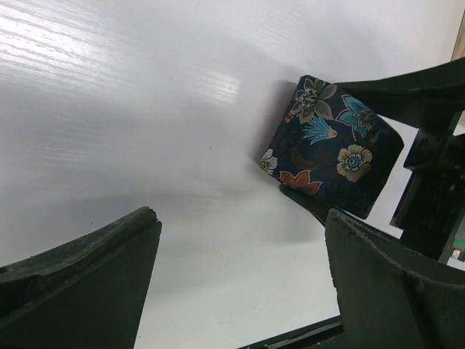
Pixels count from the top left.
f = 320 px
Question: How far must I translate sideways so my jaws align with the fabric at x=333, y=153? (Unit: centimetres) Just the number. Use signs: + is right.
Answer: 5.7

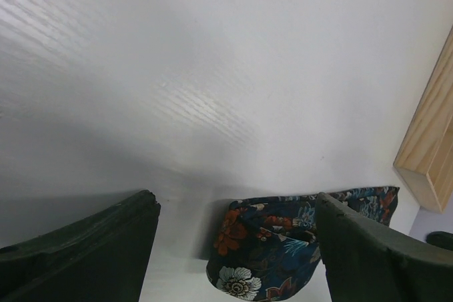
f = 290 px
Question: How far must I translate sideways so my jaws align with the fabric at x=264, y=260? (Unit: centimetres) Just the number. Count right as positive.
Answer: 1.7

